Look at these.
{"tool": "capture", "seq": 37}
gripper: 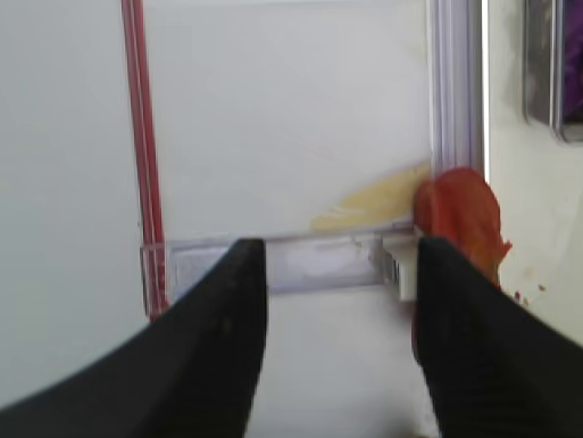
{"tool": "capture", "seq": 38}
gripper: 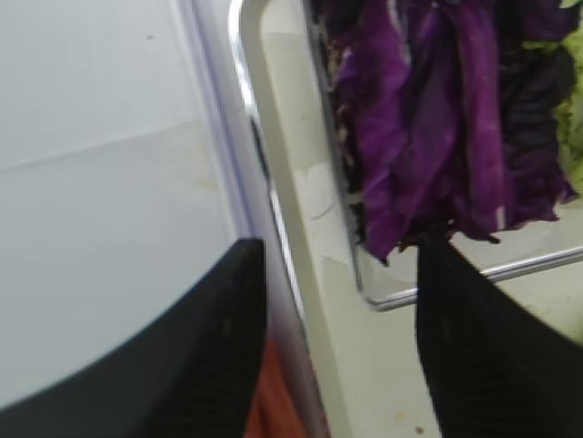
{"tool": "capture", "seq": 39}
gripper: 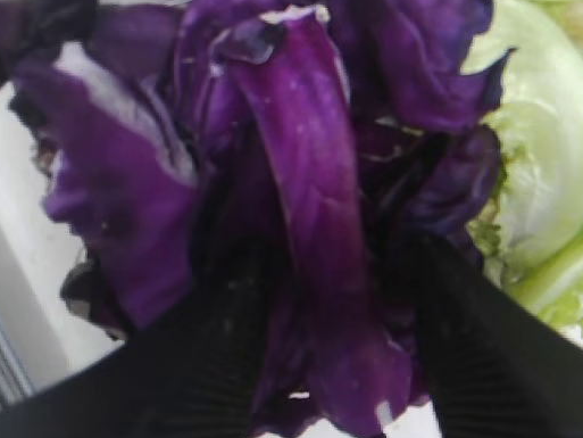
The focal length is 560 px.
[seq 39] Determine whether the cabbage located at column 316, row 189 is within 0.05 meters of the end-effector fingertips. Yep.
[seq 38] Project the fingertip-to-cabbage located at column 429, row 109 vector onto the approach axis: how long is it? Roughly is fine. 0.11 meters along the approach axis.
